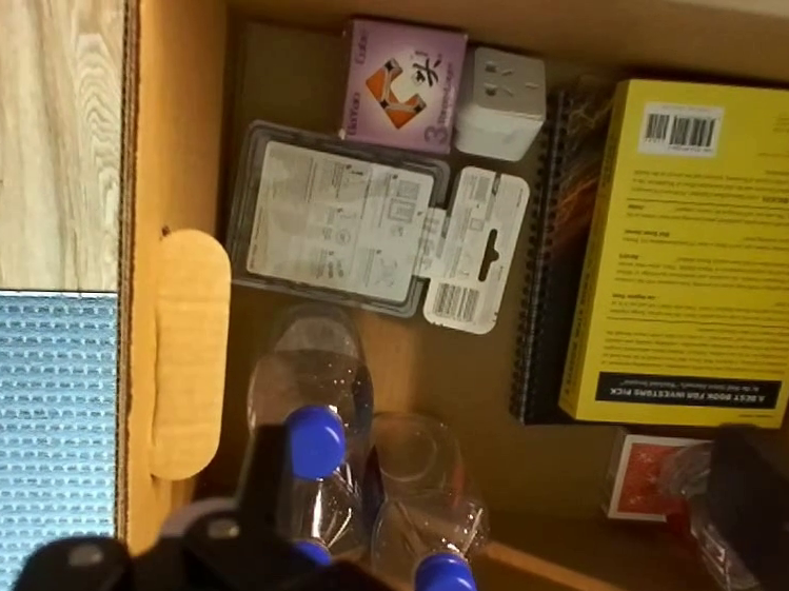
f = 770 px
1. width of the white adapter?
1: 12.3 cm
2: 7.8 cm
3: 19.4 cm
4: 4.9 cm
4
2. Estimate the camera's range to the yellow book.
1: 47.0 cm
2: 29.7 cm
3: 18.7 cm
1
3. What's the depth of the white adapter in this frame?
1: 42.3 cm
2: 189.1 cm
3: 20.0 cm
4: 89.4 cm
1
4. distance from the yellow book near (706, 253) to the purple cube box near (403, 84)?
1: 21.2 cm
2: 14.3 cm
1
